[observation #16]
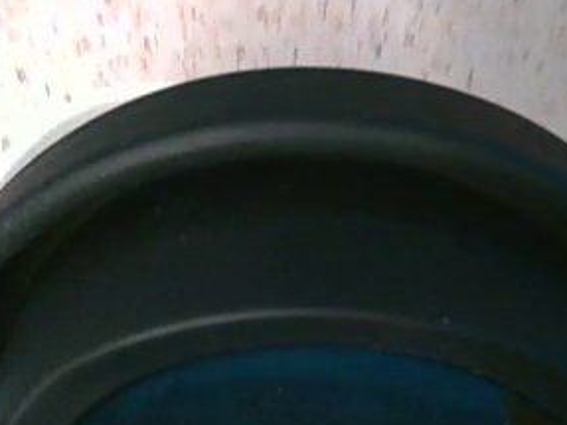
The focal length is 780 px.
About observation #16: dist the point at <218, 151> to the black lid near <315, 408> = 2.3 cm
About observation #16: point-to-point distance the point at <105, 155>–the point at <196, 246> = 1.1 cm
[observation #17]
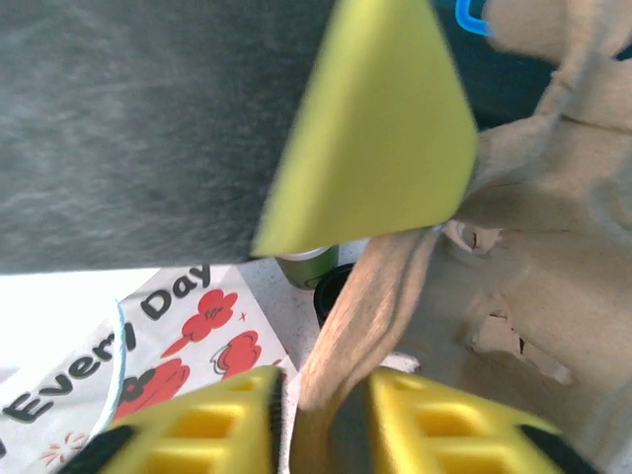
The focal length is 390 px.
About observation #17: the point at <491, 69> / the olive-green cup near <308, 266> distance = 38.4 cm
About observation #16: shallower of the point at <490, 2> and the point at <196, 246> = The point at <196, 246>
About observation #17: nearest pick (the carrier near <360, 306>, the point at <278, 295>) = The carrier near <360, 306>
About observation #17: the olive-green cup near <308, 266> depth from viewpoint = 40.3 cm
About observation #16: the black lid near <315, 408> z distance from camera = 6.6 cm
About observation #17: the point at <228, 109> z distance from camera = 3.6 cm
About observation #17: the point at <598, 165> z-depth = 7.2 cm
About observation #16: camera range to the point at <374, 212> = 6.5 cm
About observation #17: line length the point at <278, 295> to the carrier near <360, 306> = 41.2 cm
